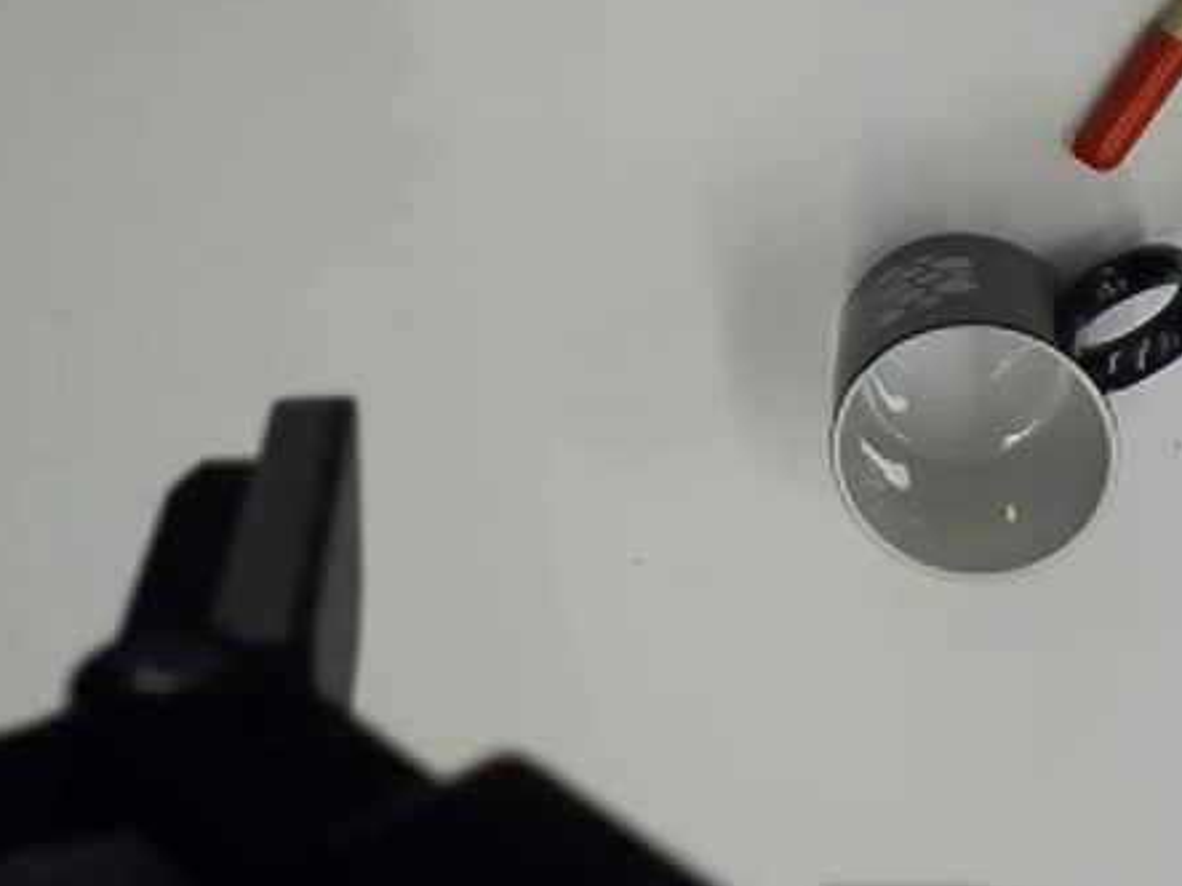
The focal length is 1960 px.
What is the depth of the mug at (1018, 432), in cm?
66.8
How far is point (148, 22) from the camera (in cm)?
72.3
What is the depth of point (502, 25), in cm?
69.6
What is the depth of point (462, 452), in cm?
74.4
